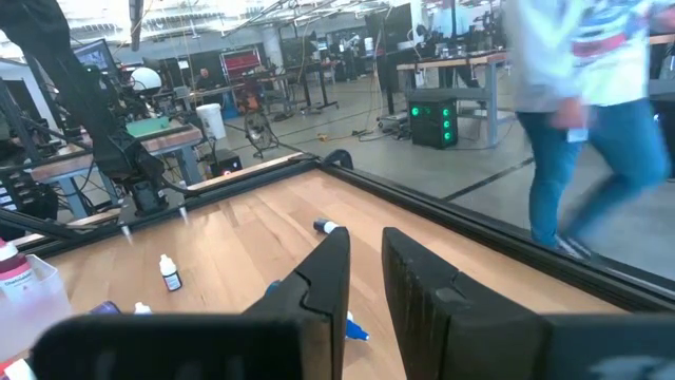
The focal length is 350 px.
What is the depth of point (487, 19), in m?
3.16
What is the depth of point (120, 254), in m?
0.57
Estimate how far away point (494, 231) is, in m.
0.41
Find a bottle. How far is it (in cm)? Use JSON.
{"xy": [167, 267], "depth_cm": 44.1}
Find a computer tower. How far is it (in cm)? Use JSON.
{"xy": [432, 111], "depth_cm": 337.3}
